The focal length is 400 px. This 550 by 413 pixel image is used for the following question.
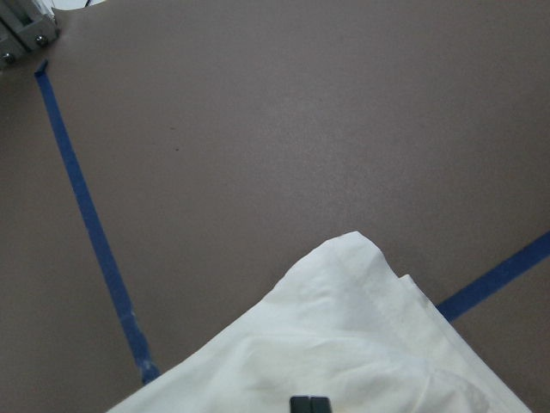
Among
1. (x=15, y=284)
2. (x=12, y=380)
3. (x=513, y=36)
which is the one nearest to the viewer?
(x=12, y=380)

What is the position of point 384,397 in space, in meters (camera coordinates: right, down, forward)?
(0.045, 0.080, 0.165)

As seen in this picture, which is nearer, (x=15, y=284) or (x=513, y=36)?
(x=15, y=284)

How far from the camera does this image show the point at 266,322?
201mm

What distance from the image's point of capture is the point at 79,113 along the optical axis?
1.064 ft

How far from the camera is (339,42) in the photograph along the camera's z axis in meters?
0.31

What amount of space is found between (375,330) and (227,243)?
4.05 inches

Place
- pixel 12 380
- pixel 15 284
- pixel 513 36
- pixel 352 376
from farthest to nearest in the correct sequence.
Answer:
pixel 513 36
pixel 15 284
pixel 12 380
pixel 352 376

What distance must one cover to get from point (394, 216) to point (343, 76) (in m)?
0.12

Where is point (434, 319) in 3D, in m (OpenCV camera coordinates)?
(0.075, 0.054, 0.188)

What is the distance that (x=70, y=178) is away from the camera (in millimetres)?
292

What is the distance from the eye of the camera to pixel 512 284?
0.20m

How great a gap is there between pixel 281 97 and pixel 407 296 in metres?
0.17

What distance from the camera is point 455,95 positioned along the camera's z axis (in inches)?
10.42

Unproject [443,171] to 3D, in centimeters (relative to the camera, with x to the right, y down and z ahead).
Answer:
(10.1, -2.0, 24.0)

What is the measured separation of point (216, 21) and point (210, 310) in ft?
0.82

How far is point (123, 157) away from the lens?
29.3cm

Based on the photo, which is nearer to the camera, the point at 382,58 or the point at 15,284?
the point at 15,284

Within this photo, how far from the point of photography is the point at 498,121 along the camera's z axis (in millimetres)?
249

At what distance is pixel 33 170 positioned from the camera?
30.3 cm

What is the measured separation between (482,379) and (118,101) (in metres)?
0.31

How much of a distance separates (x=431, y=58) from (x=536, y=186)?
11.6 cm
